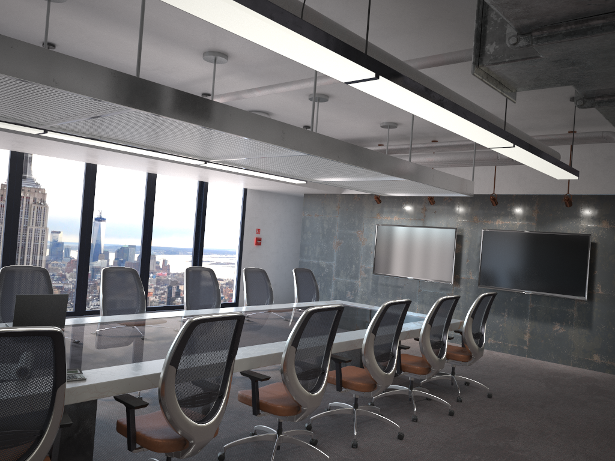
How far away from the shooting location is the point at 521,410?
5456 mm

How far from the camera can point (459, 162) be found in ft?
24.4

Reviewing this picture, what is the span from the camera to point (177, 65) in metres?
5.72

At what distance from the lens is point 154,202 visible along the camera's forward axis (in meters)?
9.71

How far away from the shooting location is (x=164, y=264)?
32.7 feet

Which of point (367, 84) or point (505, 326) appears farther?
point (505, 326)

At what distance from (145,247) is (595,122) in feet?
24.2

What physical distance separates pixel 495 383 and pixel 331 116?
163 inches

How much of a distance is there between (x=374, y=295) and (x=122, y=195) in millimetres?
4923

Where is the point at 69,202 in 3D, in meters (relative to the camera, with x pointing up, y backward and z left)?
(0.45, -8.54, 3.81)

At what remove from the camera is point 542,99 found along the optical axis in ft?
19.7

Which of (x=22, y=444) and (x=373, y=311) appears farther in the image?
(x=373, y=311)

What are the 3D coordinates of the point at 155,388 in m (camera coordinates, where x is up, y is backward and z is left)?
(-1.57, -5.28, 1.50)

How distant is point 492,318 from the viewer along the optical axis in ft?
28.3

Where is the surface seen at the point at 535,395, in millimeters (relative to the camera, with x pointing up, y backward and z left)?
(-1880, -6050, -2589)

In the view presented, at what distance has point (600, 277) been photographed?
765cm

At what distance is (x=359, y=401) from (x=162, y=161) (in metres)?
4.36

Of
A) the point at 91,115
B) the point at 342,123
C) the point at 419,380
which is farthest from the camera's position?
the point at 342,123

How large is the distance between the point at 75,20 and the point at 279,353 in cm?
337

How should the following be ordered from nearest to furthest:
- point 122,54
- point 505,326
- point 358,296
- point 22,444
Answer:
point 22,444
point 122,54
point 505,326
point 358,296

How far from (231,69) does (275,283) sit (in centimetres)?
701

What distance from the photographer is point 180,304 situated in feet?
33.7

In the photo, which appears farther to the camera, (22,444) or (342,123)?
(342,123)
